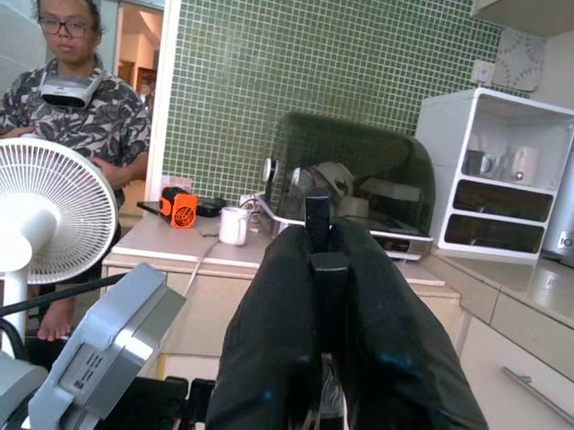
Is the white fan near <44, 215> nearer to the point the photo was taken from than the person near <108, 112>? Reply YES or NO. YES.
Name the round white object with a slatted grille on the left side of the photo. It is an electric fan.
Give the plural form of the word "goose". The plural of "goose" is "geese".
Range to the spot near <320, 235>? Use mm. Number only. 94
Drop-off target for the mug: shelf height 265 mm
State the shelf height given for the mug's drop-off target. The shelf height given is 265 mm.
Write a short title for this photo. Gripper's View of a Kitchen Counter
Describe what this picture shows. A black gripper reaches toward a kitchen counter with a green tiled wall behind it, while a person in a patterned shirt stands at the left.
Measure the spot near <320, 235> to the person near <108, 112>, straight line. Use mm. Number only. 1366
